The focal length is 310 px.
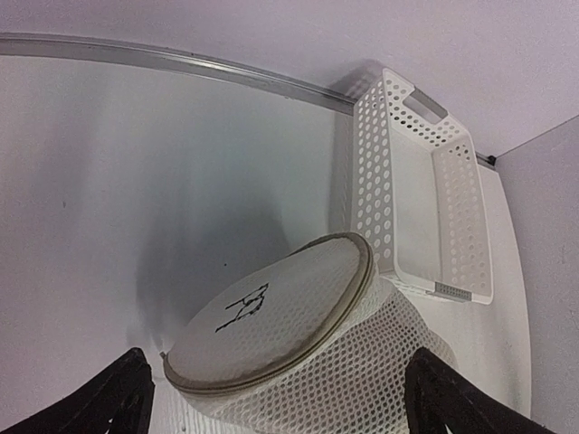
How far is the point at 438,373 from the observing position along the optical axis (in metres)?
0.074

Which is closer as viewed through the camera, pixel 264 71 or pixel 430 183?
pixel 264 71

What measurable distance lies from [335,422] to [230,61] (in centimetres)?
41.5

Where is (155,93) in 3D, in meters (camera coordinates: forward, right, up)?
(0.302, -0.139, 0.130)

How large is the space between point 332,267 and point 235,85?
0.896ft

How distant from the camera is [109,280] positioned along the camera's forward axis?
0.747 ft

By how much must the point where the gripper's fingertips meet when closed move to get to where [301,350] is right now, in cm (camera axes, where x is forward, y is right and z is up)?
(3.8, 1.0, -1.0)

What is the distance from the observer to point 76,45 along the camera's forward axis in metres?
0.283

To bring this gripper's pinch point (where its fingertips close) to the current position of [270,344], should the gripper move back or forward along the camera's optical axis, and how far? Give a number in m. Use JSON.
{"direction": "forward", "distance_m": 0.048}

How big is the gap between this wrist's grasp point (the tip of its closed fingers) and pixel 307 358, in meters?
0.043

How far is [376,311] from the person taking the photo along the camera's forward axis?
0.199 metres

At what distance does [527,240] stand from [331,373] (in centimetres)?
73.8

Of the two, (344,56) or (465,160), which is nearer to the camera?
(344,56)

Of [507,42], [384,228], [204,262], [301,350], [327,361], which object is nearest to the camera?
[301,350]

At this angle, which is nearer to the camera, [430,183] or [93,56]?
[93,56]

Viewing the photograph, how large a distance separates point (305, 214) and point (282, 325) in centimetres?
19.7

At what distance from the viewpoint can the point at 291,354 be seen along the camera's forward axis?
131mm

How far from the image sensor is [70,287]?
209 millimetres

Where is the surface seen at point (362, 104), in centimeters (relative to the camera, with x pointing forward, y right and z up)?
(41.4, 11.5, 15.4)

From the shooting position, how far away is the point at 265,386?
131 mm

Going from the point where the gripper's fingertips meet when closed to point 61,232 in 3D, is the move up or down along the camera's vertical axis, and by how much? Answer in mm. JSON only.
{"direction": "up", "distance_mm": 35}

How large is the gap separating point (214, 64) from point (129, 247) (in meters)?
0.258

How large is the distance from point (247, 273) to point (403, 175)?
0.961 feet

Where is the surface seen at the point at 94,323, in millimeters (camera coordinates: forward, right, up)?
(210, -153, -91)

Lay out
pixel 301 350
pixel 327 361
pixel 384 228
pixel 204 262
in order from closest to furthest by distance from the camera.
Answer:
pixel 301 350 < pixel 327 361 < pixel 204 262 < pixel 384 228

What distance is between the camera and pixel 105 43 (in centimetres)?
30.5

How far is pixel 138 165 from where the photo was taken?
0.271m
